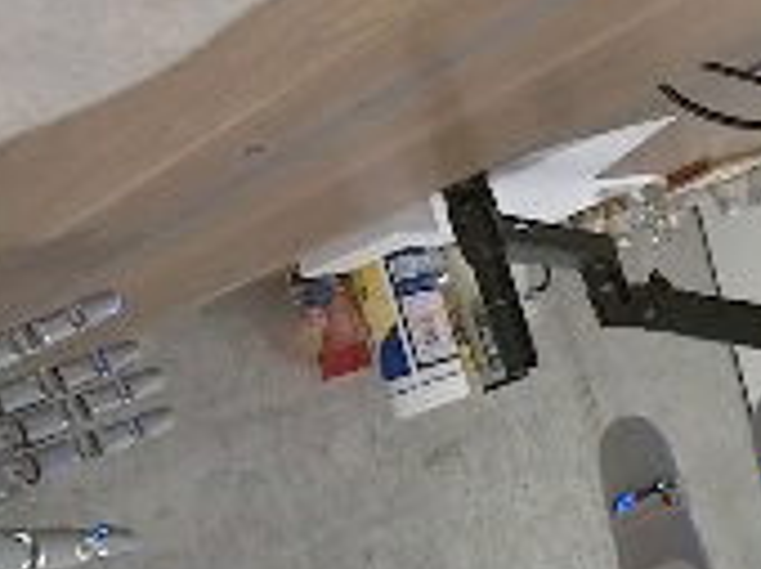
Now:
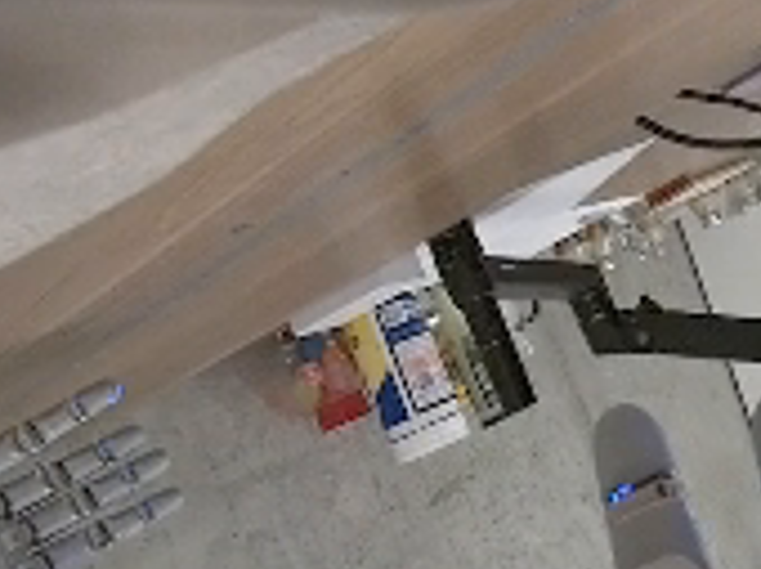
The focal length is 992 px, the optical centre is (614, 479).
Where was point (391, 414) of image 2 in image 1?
[393, 368]
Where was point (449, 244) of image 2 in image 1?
[464, 197]
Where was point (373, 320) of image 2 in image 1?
[382, 270]
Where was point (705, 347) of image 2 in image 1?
[711, 329]
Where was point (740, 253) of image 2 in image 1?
[755, 251]
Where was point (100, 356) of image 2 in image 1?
[105, 270]
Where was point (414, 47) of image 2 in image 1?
out of view
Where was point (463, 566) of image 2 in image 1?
[453, 528]
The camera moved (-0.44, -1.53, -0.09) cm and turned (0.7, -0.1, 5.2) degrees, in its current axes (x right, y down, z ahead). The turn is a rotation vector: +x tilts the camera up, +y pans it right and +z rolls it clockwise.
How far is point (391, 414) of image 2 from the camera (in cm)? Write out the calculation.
Same point in image 1: (393, 368)
Lens distortion: small, but non-square pixels can throw off triangulation
Depth ≈ 131.6 cm
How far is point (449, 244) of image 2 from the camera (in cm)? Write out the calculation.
Same point in image 1: (464, 197)
Lens distortion: small, but non-square pixels can throw off triangulation
Depth ≈ 93.7 cm
